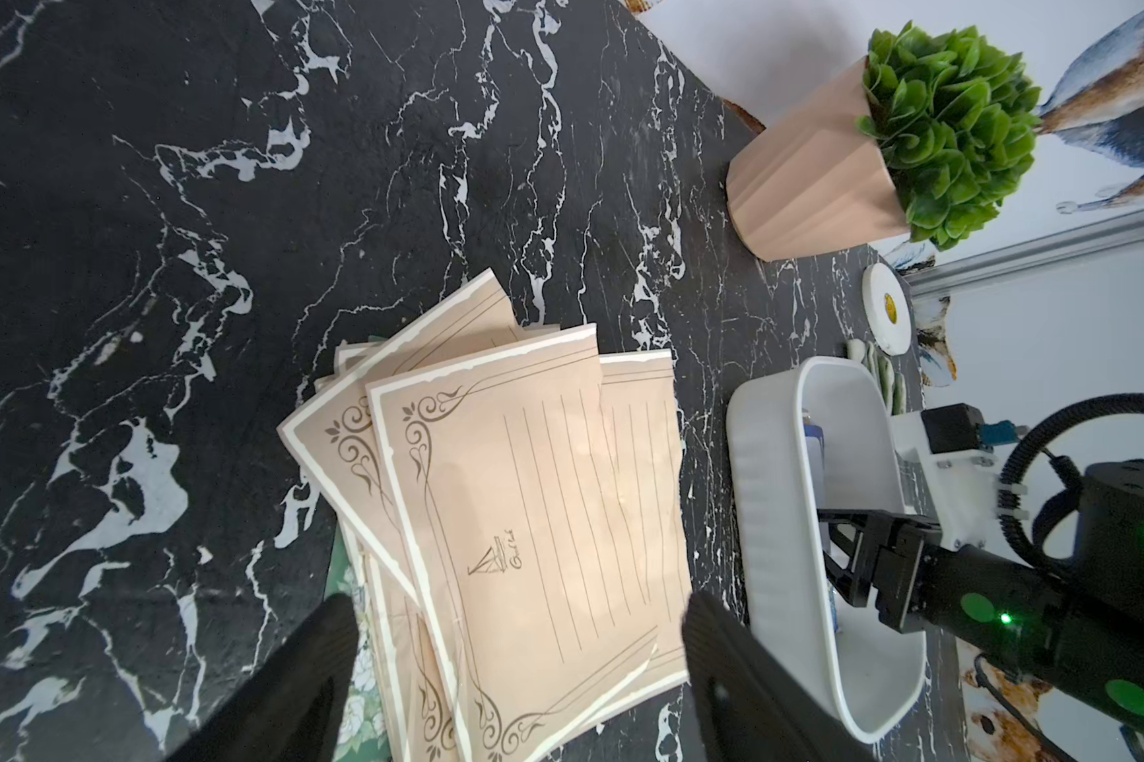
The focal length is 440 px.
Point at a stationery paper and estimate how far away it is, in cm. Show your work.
Position in the image: (490, 422)
Opposite edges: (478, 353), (577, 732)
Apparent size = √((577 - 478)² + (732 - 353)²) = 392 px
Real size ≈ 18.8 cm
Depth = focal length × real size / apparent size = 440 × 18.8 / 392 = 21.1 cm
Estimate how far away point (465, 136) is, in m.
0.264
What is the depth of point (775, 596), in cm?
31.1
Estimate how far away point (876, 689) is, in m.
0.326
